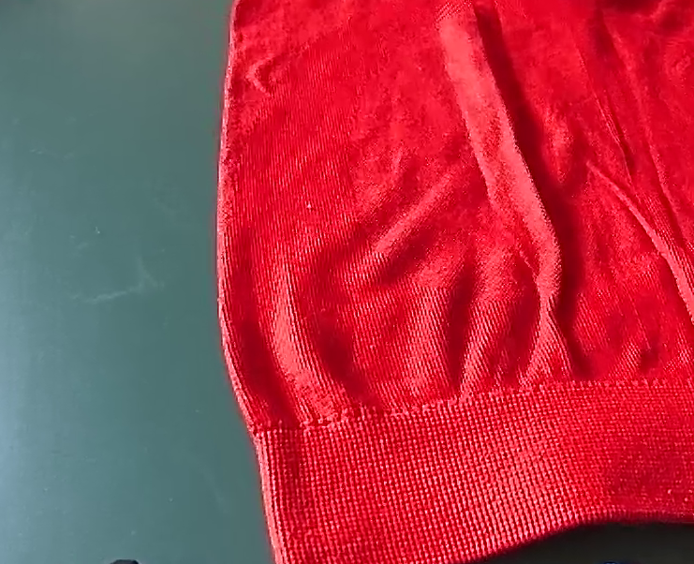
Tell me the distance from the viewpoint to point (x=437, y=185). Around 21.5 cm
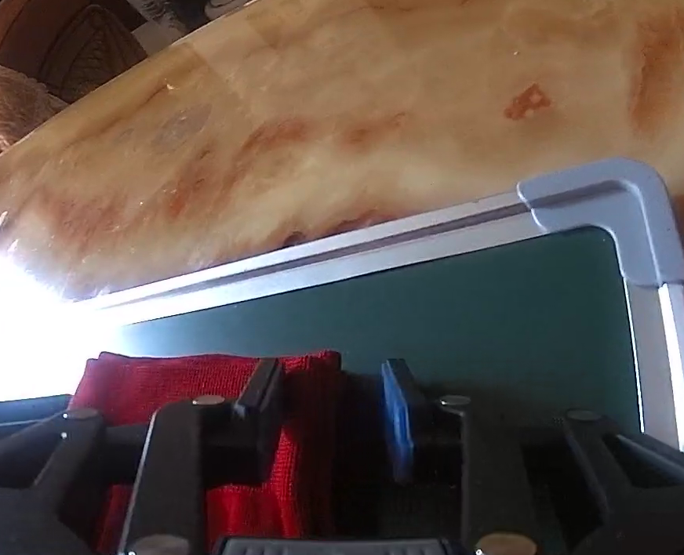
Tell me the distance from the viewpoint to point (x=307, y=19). Around 37.3 cm
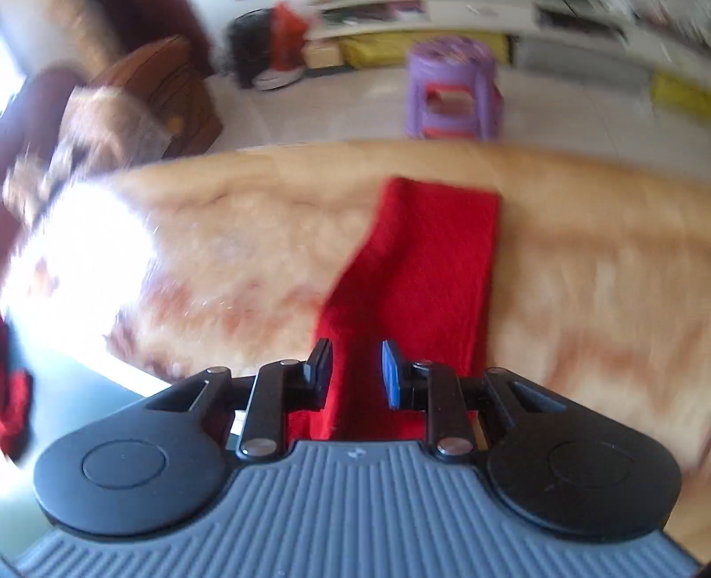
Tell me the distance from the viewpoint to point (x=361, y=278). Around 23.4 cm
